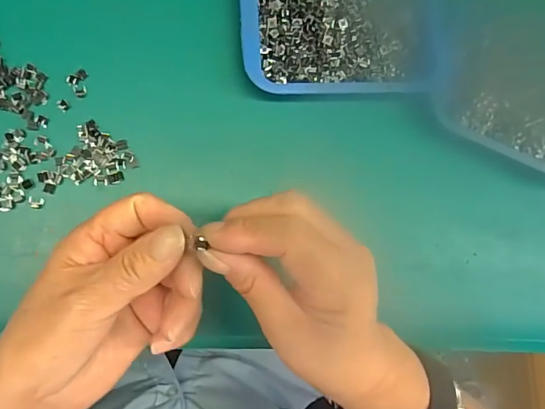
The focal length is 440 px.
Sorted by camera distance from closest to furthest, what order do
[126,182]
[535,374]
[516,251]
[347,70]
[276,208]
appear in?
1. [276,208]
2. [126,182]
3. [347,70]
4. [516,251]
5. [535,374]

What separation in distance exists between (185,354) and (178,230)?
0.283m

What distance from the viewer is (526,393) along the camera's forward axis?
3.257ft

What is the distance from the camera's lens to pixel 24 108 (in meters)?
0.285

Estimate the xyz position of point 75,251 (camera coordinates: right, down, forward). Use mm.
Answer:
(-98, 23, 211)

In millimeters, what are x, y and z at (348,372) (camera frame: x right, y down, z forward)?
(38, 85, 228)

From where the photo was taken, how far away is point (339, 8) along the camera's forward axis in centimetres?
32.7

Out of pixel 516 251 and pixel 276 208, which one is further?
pixel 516 251

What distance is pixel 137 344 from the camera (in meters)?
0.237

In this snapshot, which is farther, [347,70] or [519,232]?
[519,232]

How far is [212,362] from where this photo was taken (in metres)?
0.437

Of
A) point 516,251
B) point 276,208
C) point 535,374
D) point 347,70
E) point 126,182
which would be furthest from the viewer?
point 535,374

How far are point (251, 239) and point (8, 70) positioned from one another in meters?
0.222

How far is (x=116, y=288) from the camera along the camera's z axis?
0.642 feet

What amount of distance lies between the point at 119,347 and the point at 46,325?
0.046m

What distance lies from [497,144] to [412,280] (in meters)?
0.123

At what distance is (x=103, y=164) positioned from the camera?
0.294 metres

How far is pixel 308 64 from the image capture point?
326 millimetres

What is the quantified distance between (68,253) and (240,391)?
0.847 ft

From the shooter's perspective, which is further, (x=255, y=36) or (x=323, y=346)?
(x=255, y=36)

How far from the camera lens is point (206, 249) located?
0.660 ft

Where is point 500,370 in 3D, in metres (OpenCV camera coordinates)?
(0.503, 0.369, 1.040)
